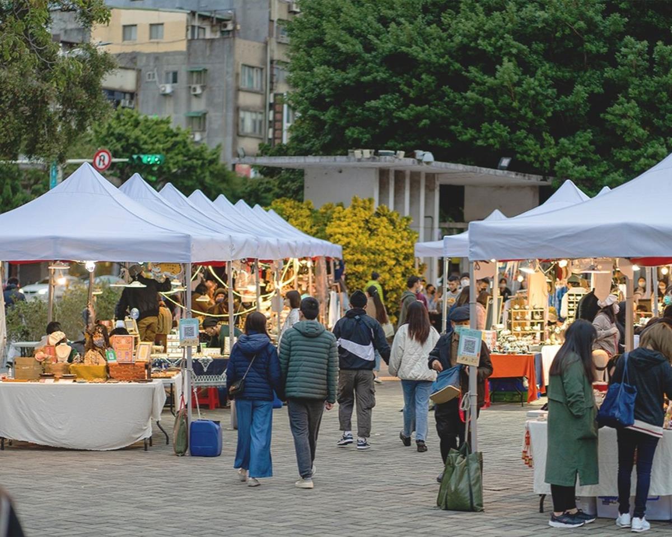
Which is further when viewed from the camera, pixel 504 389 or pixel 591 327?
pixel 504 389

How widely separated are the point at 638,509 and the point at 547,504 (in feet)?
4.45

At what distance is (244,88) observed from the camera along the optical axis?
211ft

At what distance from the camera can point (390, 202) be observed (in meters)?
32.3

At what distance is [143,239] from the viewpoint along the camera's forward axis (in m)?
13.7

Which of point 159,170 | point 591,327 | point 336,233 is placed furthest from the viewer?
point 159,170

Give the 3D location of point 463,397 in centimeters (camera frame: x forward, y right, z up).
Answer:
(1116, 111, -113)

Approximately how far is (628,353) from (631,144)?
23.8m

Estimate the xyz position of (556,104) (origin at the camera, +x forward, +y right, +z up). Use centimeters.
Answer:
(3294, 569, 424)

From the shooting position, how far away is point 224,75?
6338 cm

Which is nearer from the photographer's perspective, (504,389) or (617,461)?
(617,461)

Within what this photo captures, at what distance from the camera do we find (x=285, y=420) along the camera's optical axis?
55.6 feet

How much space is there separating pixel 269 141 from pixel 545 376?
1865 inches

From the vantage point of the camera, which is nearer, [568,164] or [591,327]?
[591,327]

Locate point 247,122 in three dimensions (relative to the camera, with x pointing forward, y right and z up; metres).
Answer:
(65.12, -4.51, 7.44)

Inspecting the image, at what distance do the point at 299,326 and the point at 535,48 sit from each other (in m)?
23.2

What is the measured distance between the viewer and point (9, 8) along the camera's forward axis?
66.7 ft

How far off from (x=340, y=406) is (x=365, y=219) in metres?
16.7

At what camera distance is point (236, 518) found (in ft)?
32.8

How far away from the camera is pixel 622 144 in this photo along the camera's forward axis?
3288 centimetres

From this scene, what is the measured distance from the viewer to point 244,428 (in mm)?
11555

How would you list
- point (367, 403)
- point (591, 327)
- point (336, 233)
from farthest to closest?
1. point (336, 233)
2. point (367, 403)
3. point (591, 327)

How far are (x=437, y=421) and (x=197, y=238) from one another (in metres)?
4.42
